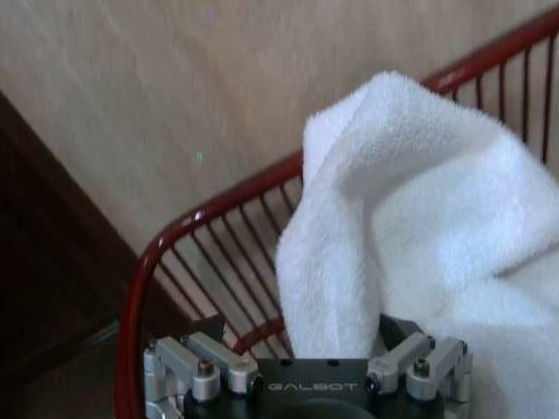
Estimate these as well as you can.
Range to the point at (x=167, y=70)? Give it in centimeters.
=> 25.7 cm
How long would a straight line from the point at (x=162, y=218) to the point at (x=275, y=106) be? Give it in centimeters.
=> 14.4 cm
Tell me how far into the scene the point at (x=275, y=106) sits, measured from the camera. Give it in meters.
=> 0.272 m
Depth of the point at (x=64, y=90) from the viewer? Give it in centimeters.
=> 26.3 cm
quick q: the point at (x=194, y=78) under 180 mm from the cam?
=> no
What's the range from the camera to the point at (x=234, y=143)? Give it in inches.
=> 11.3 in
